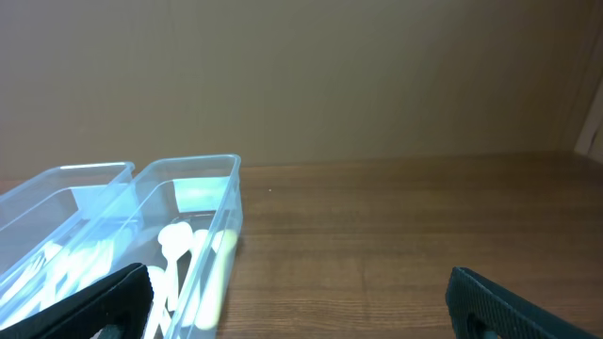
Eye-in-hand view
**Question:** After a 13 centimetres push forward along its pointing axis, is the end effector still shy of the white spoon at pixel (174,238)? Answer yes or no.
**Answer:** yes

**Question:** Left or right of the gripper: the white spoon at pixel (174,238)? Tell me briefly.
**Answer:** Hmm, left.

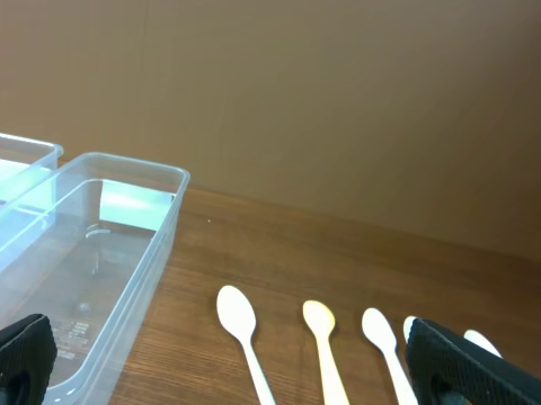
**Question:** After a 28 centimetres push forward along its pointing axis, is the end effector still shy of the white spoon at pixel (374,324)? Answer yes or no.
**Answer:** no

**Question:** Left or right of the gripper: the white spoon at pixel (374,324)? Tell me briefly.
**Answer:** Hmm, right.

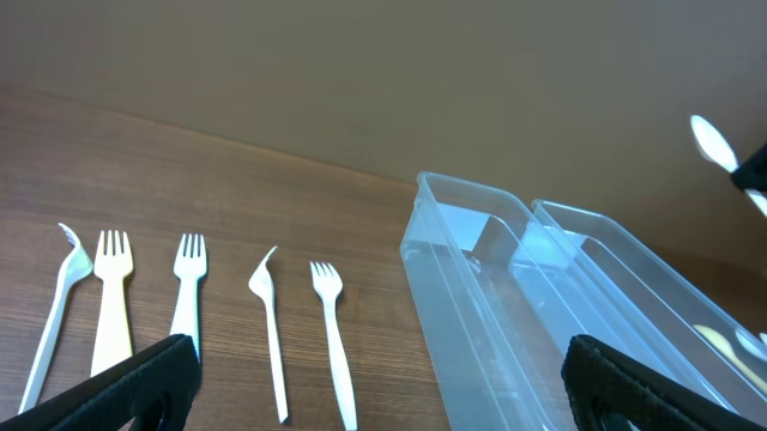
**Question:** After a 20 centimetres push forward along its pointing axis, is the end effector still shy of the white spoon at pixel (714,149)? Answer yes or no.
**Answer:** yes

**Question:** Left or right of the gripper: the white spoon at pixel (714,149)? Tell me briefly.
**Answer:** Hmm, right.

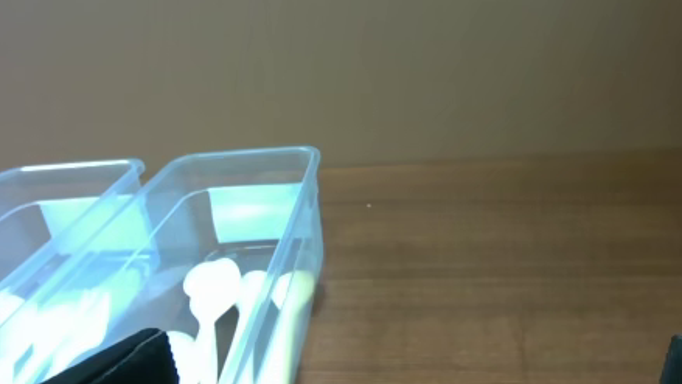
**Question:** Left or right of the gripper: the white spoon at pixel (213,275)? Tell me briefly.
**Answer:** Hmm, left.

